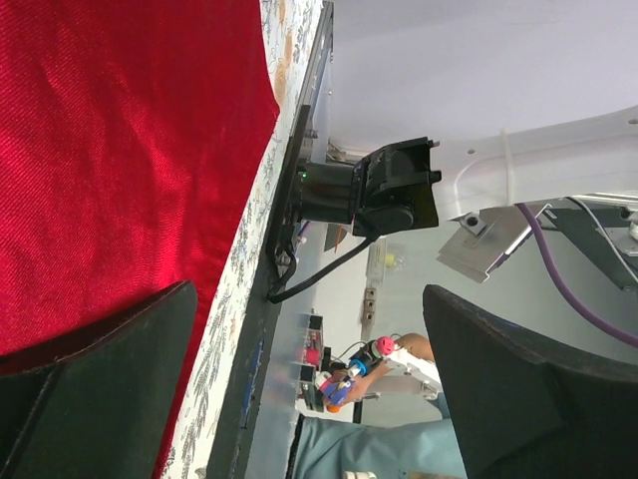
Along the gripper's pointing direction, the red cloth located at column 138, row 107 lies ahead of the fingertips by 30 mm.
Measured sideways from the fingers, the position of the red cloth is 54 mm to the left.
